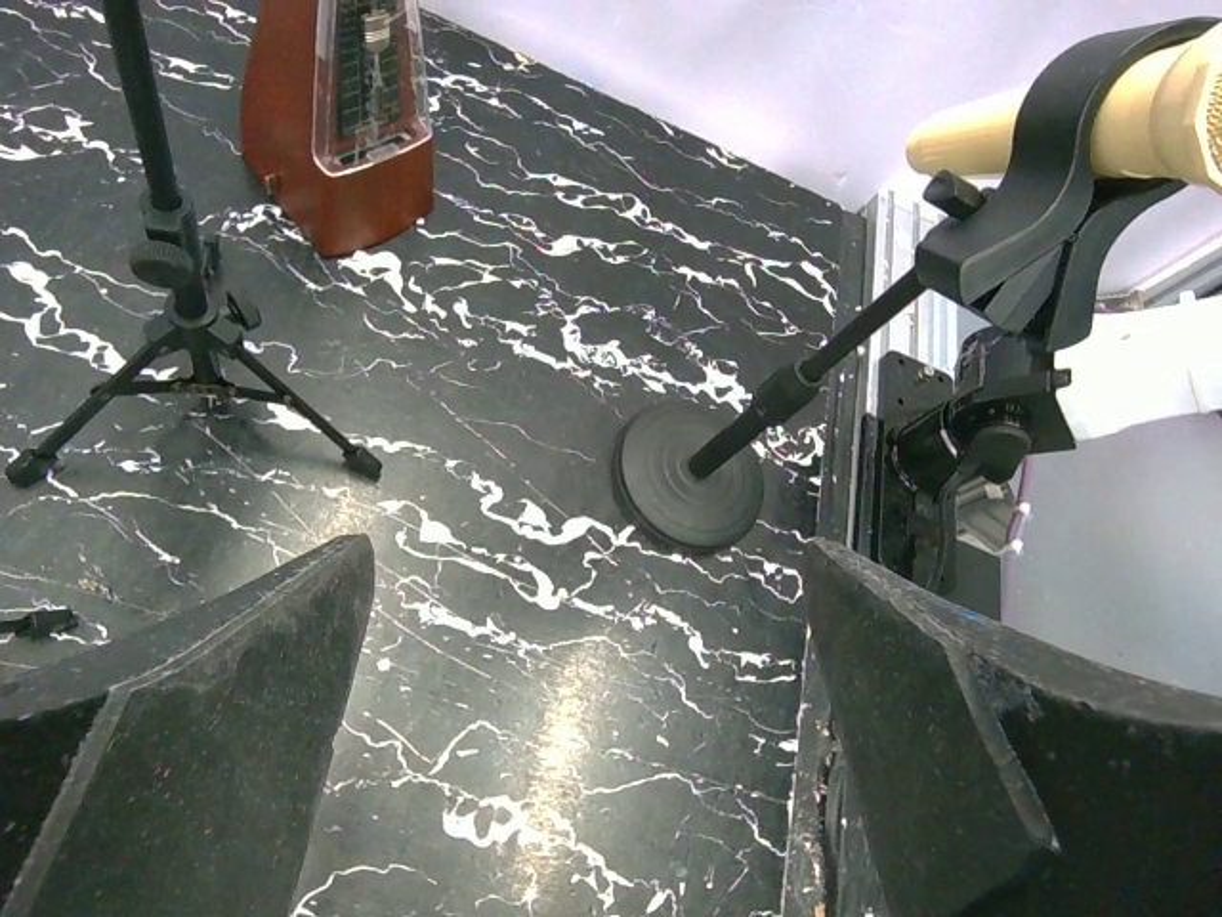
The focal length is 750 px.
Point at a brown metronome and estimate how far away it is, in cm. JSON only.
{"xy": [337, 132], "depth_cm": 43.3}
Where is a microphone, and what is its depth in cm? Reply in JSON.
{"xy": [1159, 115], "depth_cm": 20.4}
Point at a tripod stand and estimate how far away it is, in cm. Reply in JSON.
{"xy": [205, 319], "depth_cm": 35.3}
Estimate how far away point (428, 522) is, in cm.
44.3
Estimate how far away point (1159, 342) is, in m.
0.415
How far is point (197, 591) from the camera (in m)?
0.387
